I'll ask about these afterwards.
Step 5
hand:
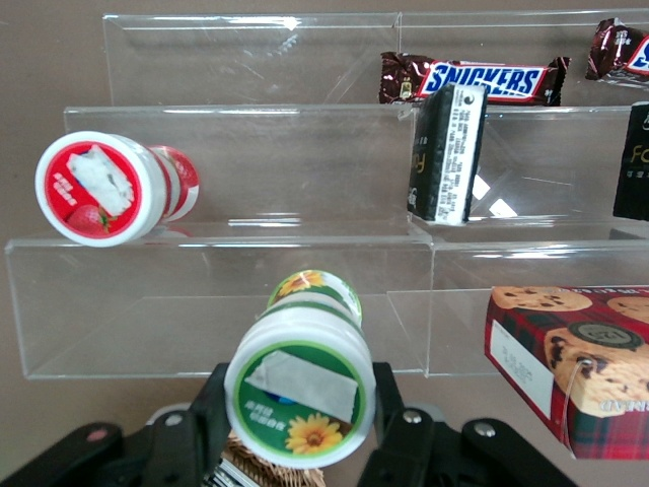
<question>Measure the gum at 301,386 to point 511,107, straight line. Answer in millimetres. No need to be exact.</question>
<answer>A string stretched from the gum at 301,386 to point 511,107 would measure 278 mm.</answer>
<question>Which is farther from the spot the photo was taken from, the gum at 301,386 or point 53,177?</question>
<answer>Comparing point 53,177 and the gum at 301,386, the more distant object is point 53,177.</answer>
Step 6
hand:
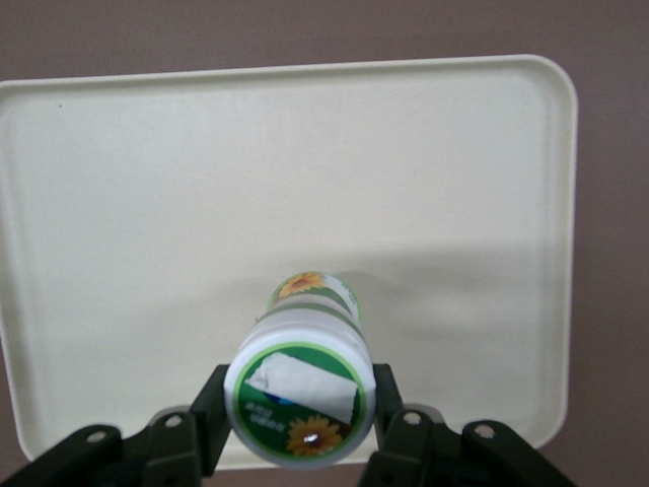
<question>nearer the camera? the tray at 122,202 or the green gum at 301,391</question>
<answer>Between the tray at 122,202 and the green gum at 301,391, the one that comes first in depth is the green gum.</answer>
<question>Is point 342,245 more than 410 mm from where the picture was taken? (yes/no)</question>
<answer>No.</answer>
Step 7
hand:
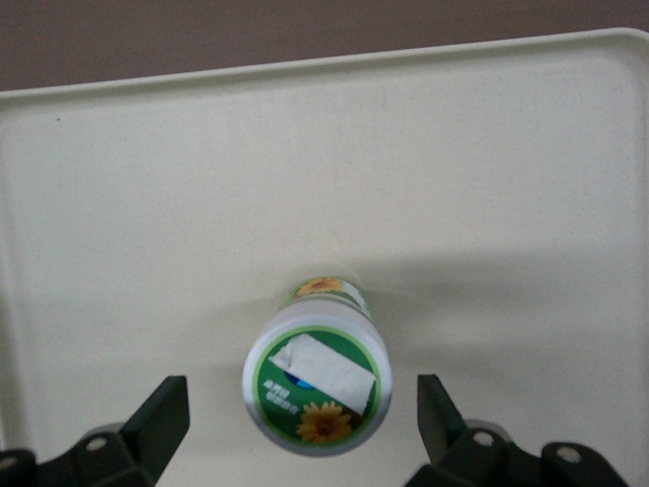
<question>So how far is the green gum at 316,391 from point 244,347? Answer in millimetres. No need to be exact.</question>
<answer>The direct distance between the green gum at 316,391 and point 244,347 works out to 96 mm.</answer>
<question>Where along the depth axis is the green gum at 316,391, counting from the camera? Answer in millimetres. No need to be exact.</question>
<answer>The distance between the lens and the green gum at 316,391 is 141 mm.</answer>
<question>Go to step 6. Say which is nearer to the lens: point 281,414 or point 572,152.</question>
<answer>Of point 281,414 and point 572,152, nearest the camera position is point 281,414.</answer>
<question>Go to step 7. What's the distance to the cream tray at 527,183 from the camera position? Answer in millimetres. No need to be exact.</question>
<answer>Seen from the camera, the cream tray at 527,183 lies at a depth of 212 mm.</answer>
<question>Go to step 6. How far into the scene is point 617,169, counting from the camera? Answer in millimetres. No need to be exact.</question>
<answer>Looking through the camera, point 617,169 is about 264 mm away.</answer>
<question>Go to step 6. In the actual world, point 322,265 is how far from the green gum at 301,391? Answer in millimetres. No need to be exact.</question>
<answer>From point 322,265 to the green gum at 301,391 it is 140 mm.</answer>
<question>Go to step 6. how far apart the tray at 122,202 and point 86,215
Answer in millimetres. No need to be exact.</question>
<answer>Point 86,215 lies at a distance from the tray at 122,202 of about 26 mm.</answer>
